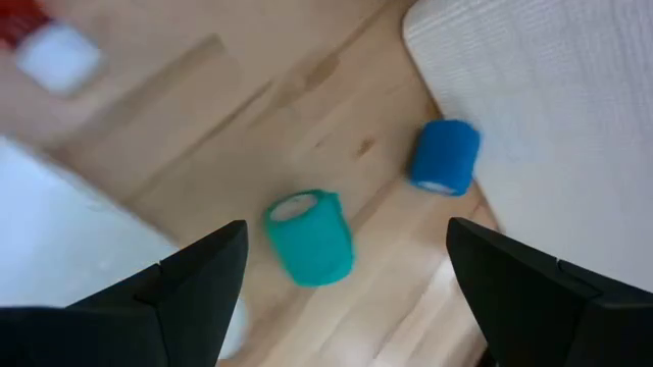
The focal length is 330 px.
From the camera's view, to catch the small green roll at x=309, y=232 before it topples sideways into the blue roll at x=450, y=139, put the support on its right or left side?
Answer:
Right
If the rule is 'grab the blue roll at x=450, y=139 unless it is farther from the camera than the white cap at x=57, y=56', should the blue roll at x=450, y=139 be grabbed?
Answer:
No
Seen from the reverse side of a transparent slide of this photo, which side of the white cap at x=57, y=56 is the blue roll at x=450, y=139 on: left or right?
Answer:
Left
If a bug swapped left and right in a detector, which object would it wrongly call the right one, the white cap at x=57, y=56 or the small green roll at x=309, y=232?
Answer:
The white cap
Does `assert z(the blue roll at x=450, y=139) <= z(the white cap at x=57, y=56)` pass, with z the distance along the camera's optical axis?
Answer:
No
